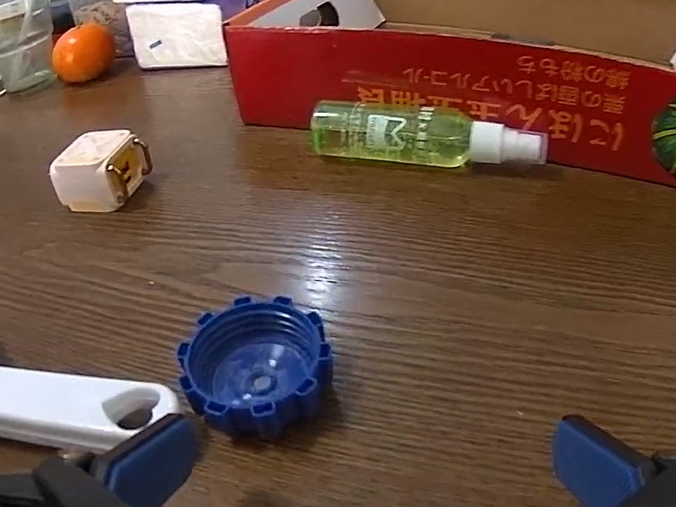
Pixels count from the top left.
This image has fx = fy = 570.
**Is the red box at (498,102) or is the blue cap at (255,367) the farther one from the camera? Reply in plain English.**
The more distant is the red box.

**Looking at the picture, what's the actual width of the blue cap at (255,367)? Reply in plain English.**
Close to 0.052 meters.

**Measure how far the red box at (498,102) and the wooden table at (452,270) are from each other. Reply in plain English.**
roughly 0.110 meters

